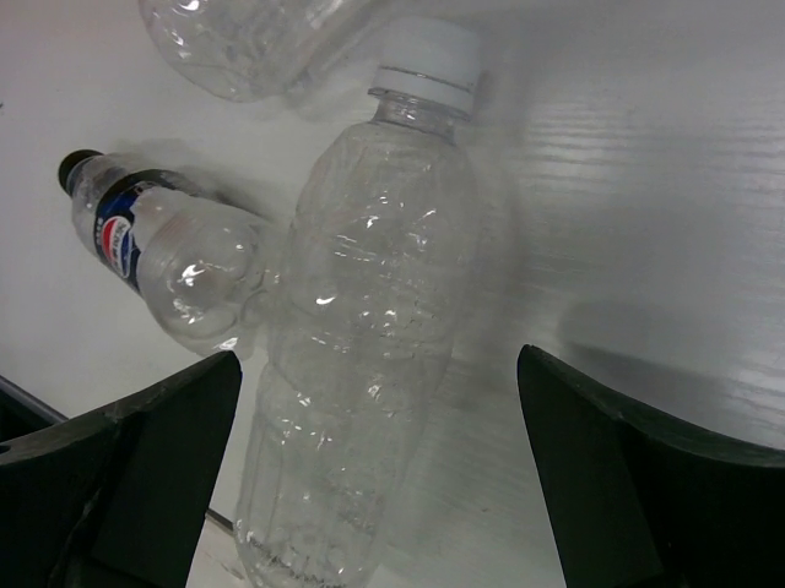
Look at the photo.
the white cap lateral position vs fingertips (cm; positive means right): +1.6
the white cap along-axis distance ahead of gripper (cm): 5.4
